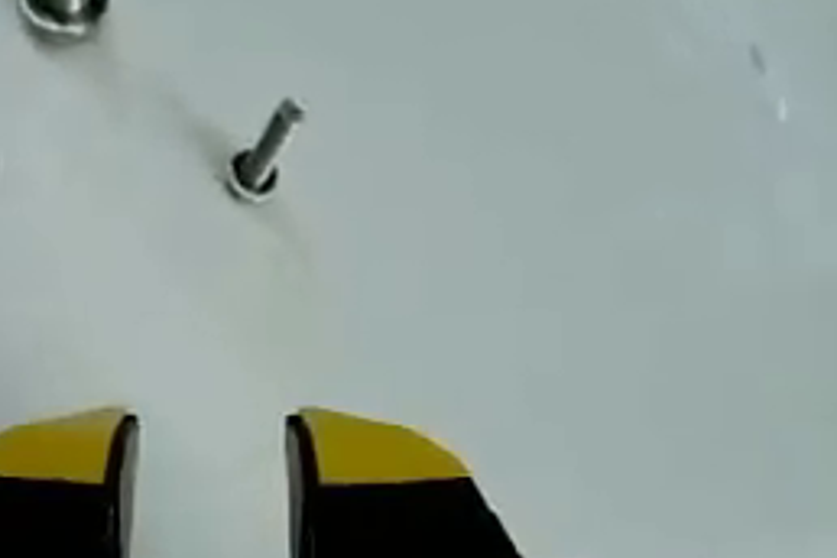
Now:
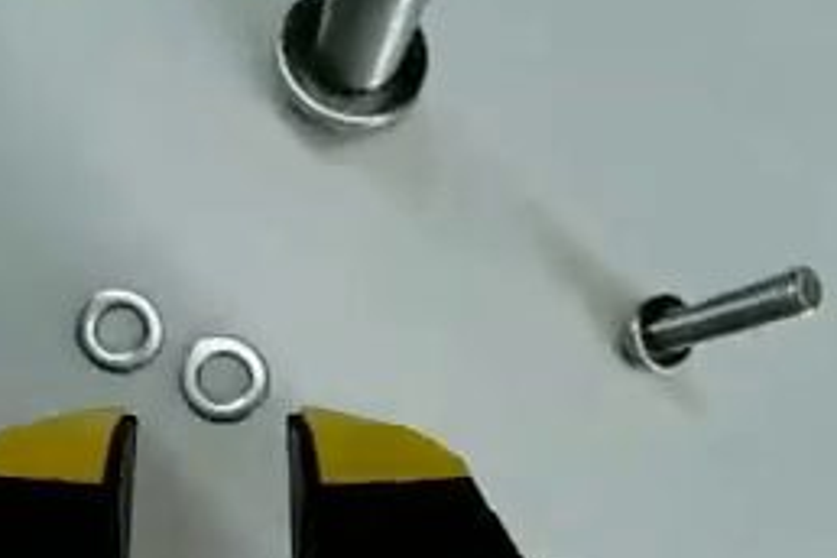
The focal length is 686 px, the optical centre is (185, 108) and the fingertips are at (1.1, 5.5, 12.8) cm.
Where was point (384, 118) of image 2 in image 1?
[82, 28]
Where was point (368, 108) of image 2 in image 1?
[73, 23]
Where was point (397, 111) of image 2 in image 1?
[91, 25]
